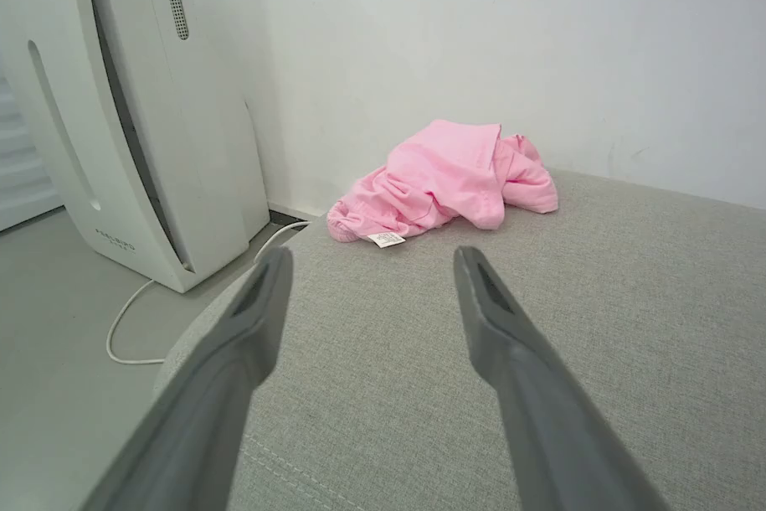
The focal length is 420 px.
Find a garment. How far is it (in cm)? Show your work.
Location: (459, 170)
Opposite edges: (354, 184), (543, 167)
Apparent size = √((543 − 354)² + (184 − 167)²) = 190 px
Actual size ≈ 19.6 cm
Distance from the camera = focal length × actual size ÷ apparent size = 420 × 19.6 ÷ 190 = 43.3 cm
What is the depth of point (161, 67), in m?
0.720
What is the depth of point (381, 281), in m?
0.356
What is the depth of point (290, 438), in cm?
25.7
